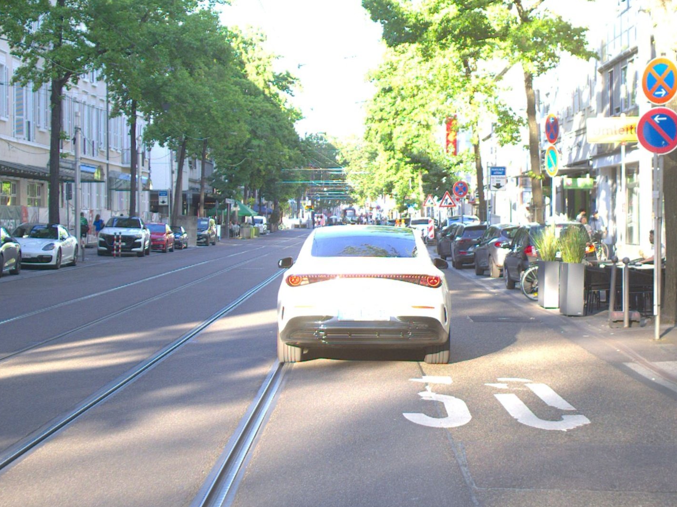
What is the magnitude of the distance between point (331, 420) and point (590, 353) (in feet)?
23.0

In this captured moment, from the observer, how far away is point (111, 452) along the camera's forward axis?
10.8m

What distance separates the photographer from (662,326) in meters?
21.7

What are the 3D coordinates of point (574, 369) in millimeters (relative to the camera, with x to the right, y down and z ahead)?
(2422, 1183, 16820)

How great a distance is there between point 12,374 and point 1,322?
8.07 m

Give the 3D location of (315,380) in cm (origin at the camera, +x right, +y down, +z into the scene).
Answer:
(-22, 118, 1524)

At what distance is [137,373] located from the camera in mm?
16211

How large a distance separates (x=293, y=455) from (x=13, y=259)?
34.4 m

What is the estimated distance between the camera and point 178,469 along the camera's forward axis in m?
10.0

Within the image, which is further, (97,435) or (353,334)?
(353,334)

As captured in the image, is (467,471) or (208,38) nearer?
(467,471)

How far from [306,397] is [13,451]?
353 cm

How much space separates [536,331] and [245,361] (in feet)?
18.8

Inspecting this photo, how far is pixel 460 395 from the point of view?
1409 centimetres

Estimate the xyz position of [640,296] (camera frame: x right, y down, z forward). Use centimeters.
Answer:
(511, 72, 2775)

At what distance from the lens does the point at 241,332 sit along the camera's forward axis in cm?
2144

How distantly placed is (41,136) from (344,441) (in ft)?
206

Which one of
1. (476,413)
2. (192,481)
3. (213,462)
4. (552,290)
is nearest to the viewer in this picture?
(192,481)

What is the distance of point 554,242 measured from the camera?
29.3m

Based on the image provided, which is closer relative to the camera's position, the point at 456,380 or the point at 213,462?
the point at 213,462

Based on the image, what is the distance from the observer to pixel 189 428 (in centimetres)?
1199

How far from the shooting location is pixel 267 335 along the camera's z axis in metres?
21.2

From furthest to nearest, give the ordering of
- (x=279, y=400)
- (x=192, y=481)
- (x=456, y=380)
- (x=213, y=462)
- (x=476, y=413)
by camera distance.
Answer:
(x=456, y=380) > (x=279, y=400) > (x=476, y=413) > (x=213, y=462) > (x=192, y=481)
